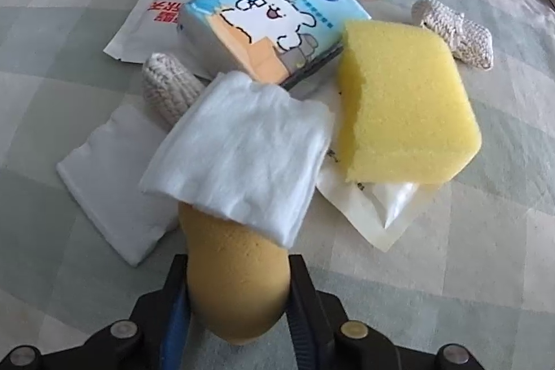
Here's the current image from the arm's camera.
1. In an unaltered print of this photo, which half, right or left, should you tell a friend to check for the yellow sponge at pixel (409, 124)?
Right.
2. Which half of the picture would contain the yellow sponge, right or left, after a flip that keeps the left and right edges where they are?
Right.
